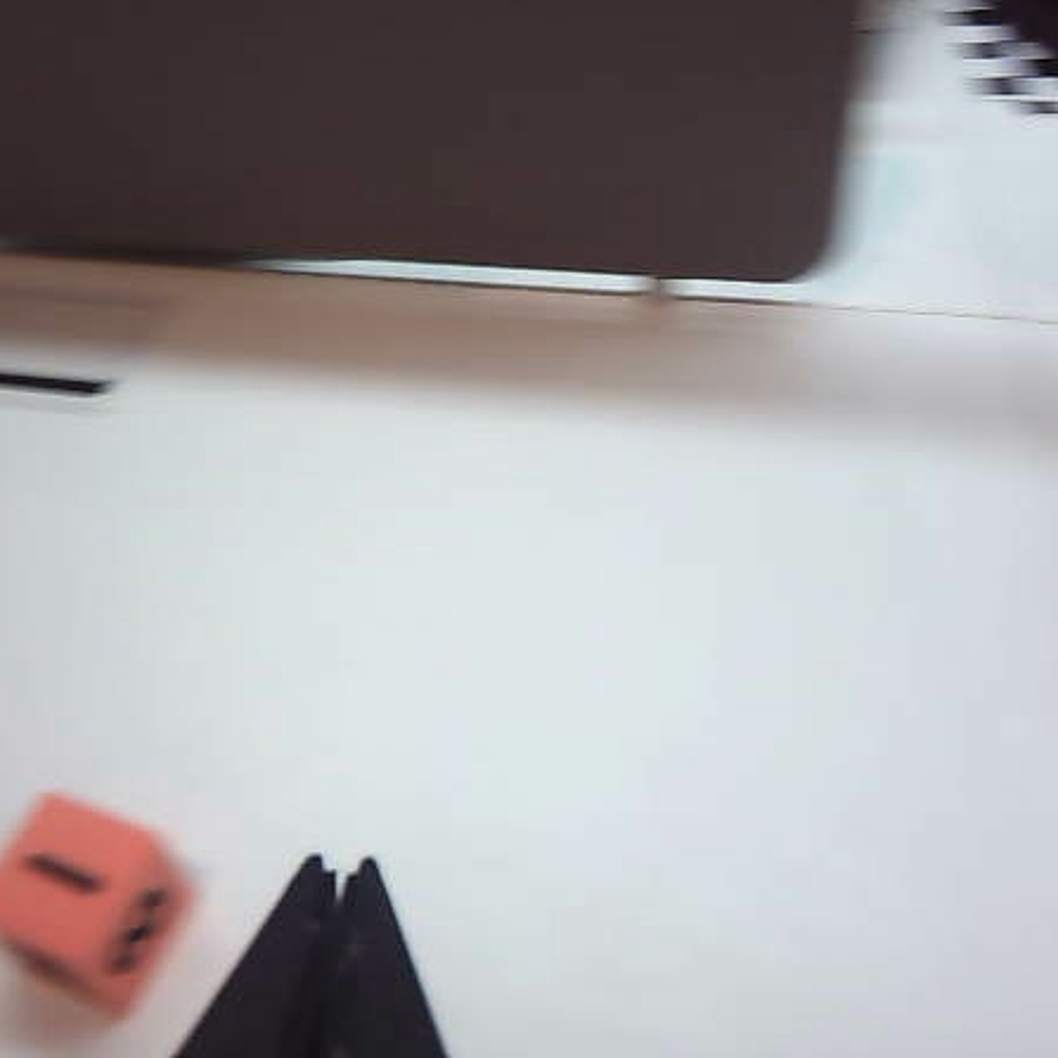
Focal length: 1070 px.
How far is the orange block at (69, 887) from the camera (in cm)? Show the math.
True size: about 7.2 cm
Edges: (3, 848), (166, 945)
Size in pixels = sqrt((166 - 3)^2 + (945 - 848)^2) = 190 px
Distance = focal length * true size / size in pixels = 1070 * 7.2 / 190 = 40.5 cm
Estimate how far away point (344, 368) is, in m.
0.654
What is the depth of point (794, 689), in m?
0.465
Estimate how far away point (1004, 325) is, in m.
0.631
